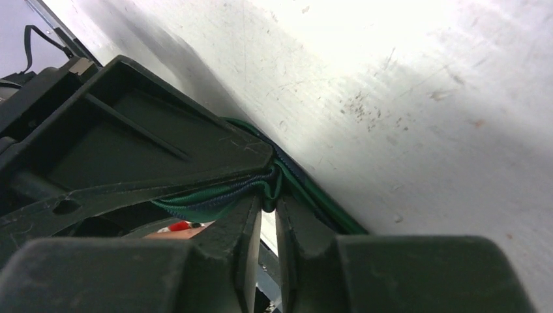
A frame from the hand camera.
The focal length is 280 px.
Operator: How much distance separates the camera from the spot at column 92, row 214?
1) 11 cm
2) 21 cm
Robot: 1
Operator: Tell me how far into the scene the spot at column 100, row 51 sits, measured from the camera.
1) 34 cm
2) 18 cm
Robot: 1
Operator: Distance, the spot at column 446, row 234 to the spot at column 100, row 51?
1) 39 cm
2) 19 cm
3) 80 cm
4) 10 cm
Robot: 1
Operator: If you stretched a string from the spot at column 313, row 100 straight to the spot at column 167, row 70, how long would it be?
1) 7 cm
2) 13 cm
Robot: 2
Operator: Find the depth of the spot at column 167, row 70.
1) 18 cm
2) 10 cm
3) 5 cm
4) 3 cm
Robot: 1
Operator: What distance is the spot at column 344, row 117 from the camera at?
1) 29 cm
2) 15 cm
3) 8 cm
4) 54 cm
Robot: 3
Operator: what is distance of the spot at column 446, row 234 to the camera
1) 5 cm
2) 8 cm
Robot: 2
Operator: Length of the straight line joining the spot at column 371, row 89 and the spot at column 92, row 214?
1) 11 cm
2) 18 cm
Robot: 1
